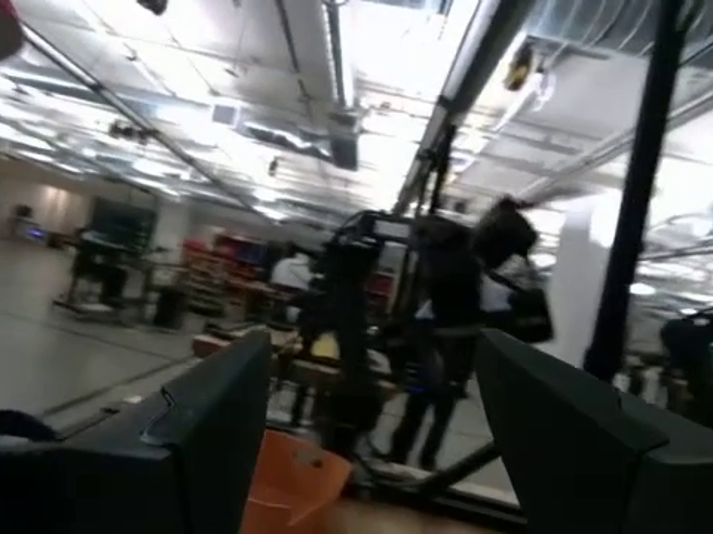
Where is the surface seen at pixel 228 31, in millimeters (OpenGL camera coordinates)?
(-1068, 1952, -3952)

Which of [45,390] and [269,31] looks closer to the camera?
[45,390]

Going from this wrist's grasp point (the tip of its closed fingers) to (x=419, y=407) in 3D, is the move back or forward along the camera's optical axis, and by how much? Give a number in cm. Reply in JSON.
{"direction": "forward", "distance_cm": 63.0}

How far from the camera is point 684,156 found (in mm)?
3885

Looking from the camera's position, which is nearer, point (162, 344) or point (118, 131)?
point (162, 344)

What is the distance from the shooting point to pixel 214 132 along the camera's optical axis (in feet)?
18.07

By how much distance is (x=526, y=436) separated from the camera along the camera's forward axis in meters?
0.08

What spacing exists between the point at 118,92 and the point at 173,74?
81.6 cm

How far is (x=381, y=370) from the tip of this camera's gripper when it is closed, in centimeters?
67.9

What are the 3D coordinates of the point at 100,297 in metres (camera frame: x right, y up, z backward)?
(-2.799, -0.333, -5.135)

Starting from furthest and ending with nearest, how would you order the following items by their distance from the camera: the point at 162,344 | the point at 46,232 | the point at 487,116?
1. the point at 46,232
2. the point at 162,344
3. the point at 487,116

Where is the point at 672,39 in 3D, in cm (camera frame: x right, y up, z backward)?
(47.1, 34.1, -73.0)

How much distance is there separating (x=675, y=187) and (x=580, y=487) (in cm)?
521.3

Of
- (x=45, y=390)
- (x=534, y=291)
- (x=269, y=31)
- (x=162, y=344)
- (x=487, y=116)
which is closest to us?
(x=534, y=291)

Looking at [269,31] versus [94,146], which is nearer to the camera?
[269,31]

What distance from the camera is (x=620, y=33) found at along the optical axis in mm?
2424

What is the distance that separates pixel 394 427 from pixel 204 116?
5382 mm

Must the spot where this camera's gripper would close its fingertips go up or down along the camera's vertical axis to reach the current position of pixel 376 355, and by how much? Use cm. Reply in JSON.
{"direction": "down", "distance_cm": 12.3}

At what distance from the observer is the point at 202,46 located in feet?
13.99

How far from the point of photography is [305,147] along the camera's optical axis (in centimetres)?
572.0

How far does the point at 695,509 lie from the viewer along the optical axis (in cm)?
5.0

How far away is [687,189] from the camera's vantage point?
4.34 meters

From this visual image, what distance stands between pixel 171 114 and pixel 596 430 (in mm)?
6029

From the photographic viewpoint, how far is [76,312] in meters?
5.02

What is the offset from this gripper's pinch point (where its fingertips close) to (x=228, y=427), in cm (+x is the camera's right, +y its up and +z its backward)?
(-2.7, -0.5, 3.5)

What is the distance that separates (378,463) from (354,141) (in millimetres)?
4886

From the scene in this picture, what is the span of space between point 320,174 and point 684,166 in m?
3.65
